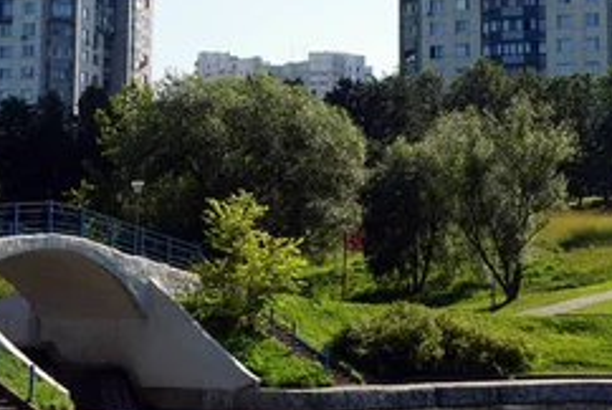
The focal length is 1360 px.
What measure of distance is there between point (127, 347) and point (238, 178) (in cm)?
1490

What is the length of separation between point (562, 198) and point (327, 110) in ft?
34.7

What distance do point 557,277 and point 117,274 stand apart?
3153 cm

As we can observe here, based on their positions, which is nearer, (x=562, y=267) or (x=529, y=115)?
(x=529, y=115)

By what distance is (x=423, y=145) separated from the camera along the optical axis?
200 ft

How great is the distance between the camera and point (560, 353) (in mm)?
43673

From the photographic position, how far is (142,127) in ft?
191

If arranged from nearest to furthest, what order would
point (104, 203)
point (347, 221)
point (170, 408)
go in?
point (170, 408), point (347, 221), point (104, 203)

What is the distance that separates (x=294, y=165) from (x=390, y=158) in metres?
8.04

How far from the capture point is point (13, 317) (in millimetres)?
44143

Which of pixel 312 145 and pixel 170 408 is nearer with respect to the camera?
pixel 170 408

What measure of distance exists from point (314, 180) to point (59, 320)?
50.0 feet

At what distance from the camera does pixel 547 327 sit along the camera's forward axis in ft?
152

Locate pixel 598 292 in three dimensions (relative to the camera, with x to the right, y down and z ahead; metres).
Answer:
(12.39, 3.71, 57.51)

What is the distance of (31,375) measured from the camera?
105ft

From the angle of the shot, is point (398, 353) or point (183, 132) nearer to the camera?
point (398, 353)

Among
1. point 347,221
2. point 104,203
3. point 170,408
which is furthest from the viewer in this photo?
point 104,203

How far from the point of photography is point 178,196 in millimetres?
54651

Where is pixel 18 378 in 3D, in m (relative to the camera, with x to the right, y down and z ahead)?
(-6.50, 3.90, 31.86)

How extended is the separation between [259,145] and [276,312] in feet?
48.4

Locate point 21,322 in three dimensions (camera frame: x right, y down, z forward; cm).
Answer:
(-894, 367, 4408)

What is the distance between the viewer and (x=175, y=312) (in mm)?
39377

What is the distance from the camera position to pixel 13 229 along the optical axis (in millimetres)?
37924
